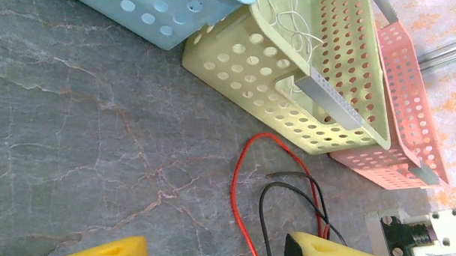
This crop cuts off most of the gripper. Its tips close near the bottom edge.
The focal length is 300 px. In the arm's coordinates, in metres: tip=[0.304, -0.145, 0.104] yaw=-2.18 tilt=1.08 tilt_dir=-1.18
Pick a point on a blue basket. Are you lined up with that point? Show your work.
Blue basket: pixel (163, 0)
Spot straight below the gripper: (94, 253)
Gap right in the image ≈ 0.001 m
Gap up in the image ≈ 0.141 m
Image right, in the arm's axes = (cos(yaw), sin(yaw)) = (cos(-2.18), sin(-2.18)) = (-0.572, -0.820)
Image up, in the arm's axes = (-sin(yaw), cos(yaw)) = (0.820, -0.572)
Move = gap right × image right + gap up × image up = 0.001 × (-0.572, -0.820) + 0.141 × (0.820, -0.572) = (0.115, -0.081) m
Target = tip + move = (0.304, -0.145) + (0.115, -0.081) = (0.419, -0.226) m
Distance to move = √(0.115² + (-0.081)²) = 0.141 m
Lined up (within 0.02 m)? 0.141 ≥ 0.02, so no
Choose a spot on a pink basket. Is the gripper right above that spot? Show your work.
Pink basket: pixel (412, 165)
Spot straight below the gripper: (94, 253)
Gap right in the image ≈ 0.324 m
Gap up in the image ≈ 0.095 m
Image right, in the arm's axes = (cos(yaw), sin(yaw)) = (cos(-2.18), sin(-2.18)) = (-0.572, -0.820)
Image up, in the arm's axes = (-sin(yaw), cos(yaw)) = (0.820, -0.572)
Move = gap right × image right + gap up × image up = 0.324 × (-0.572, -0.820) + 0.095 × (0.820, -0.572) = (-0.107, -0.320) m
Target = tip + move = (0.304, -0.145) + (-0.107, -0.320) = (0.197, -0.465) m
Distance to move = √((-0.107)² + (-0.320)²) = 0.337 m
Lined up (within 0.02 m)? 0.337 ≥ 0.02, so no
